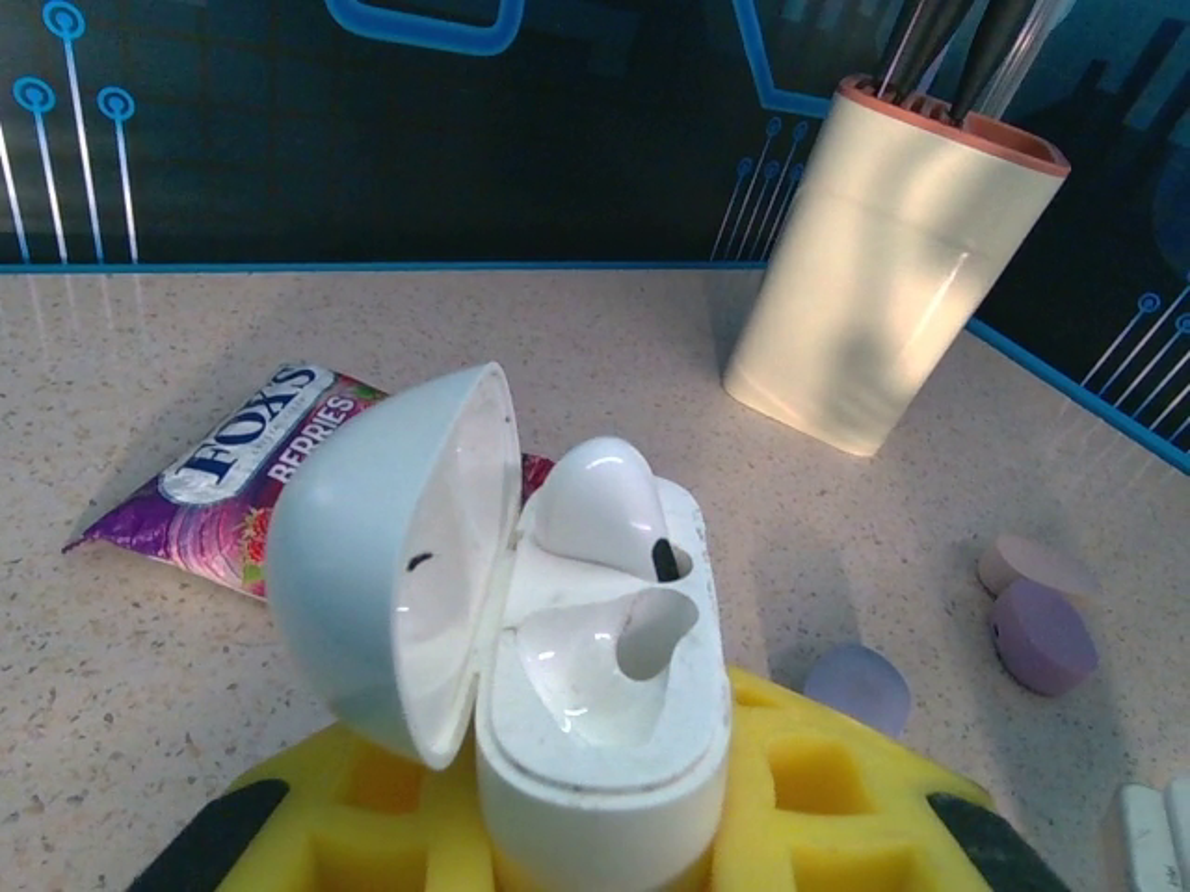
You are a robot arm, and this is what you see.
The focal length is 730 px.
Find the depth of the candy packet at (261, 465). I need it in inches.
The z-distance from the camera to the candy packet at (261, 465) is 11.2 in.
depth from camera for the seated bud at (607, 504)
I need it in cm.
The estimated depth of the seated bud at (607, 504) from the camera is 7.2 cm.
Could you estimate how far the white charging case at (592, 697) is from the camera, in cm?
The estimated depth of the white charging case at (592, 697) from the camera is 5.8 cm.
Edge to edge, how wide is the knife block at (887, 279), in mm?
The real width of the knife block at (887, 279) is roughly 120 mm.
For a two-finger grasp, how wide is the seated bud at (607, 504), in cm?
To fit around the seated bud at (607, 504), the fingers should spread 1.3 cm.
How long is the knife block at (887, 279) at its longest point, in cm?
The physical length of the knife block at (887, 279) comes to roughly 20.3 cm.
